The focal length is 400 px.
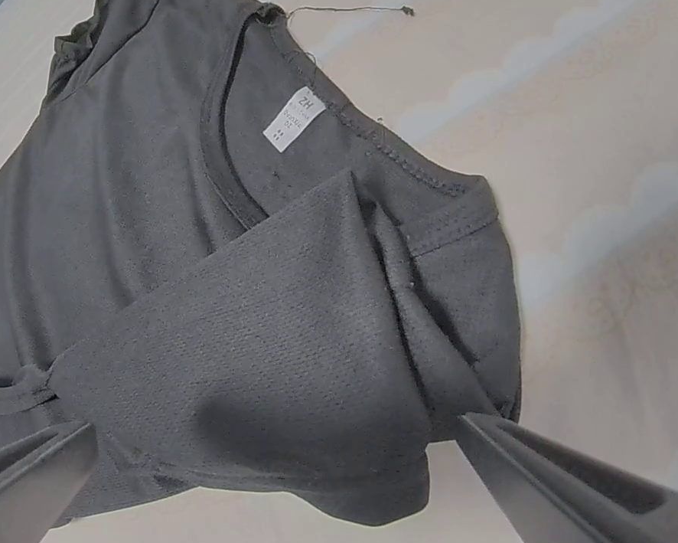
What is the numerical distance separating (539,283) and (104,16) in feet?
1.383

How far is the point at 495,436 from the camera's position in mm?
86

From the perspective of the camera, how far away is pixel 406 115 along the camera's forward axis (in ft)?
0.533

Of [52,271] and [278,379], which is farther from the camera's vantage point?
[52,271]

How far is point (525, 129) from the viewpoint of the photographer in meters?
0.142

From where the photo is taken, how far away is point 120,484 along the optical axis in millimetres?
145

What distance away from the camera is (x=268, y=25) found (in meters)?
0.202

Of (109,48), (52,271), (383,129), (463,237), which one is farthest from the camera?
(109,48)

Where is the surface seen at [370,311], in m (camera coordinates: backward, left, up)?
(-0.107, -0.009, -0.011)

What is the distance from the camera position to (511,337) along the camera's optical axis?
0.394ft

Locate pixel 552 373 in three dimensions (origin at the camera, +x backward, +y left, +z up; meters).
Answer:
(-0.118, -0.067, -0.032)

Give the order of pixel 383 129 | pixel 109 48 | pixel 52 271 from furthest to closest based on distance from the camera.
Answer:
pixel 109 48 > pixel 52 271 > pixel 383 129

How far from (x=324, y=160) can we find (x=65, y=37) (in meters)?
0.325

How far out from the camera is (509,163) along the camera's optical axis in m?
0.141

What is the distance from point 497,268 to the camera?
126mm

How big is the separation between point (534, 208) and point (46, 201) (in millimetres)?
306

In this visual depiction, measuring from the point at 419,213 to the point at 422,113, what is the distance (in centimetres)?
4.8

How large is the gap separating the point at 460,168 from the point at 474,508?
0.115 m

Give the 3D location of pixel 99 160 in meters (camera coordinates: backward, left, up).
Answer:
(-0.222, 0.155, 0.071)

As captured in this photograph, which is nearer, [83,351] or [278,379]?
[278,379]

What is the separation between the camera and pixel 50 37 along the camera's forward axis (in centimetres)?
38.4

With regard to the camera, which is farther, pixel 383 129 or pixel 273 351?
pixel 383 129

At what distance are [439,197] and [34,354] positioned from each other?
0.779 feet
